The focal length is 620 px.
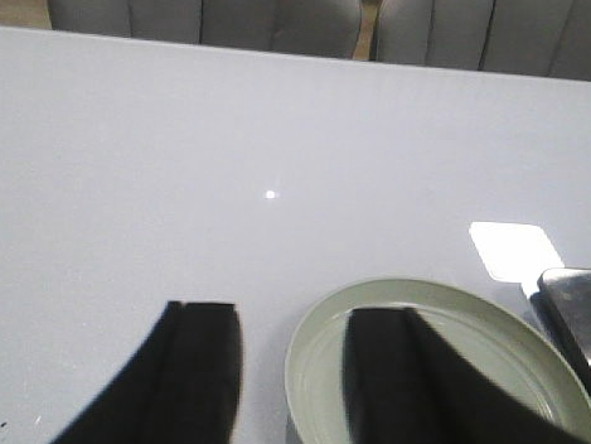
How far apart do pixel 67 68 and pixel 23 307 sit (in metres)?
0.37

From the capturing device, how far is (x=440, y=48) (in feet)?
3.68

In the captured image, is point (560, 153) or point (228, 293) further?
point (560, 153)

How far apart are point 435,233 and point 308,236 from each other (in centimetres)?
12.0

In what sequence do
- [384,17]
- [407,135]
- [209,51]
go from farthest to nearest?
[384,17], [209,51], [407,135]

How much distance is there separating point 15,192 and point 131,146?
0.12 m

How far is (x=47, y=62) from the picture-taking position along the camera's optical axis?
27.97 inches

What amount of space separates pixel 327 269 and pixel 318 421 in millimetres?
149

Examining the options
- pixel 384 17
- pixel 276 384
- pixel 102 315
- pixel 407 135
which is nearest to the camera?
pixel 276 384

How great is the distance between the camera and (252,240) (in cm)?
51.8

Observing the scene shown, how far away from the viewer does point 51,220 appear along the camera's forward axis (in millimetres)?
505

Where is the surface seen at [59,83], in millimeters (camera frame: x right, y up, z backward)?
(-258, 151, -676)

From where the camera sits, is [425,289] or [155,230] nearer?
[425,289]

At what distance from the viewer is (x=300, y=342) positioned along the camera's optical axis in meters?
0.41

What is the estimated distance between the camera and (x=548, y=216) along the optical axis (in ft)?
2.00

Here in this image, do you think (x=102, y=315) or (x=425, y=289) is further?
(x=425, y=289)

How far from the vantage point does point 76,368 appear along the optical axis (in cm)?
40.0

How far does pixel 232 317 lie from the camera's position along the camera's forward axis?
4.27 inches

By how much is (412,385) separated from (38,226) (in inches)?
18.18

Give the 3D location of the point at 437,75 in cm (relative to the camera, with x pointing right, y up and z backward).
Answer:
(19.5, 20.1, -84.1)

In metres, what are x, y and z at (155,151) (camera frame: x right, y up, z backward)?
(-0.136, 0.068, -0.601)

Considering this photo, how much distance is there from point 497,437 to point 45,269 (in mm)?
440

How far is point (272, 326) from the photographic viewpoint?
1.461 feet
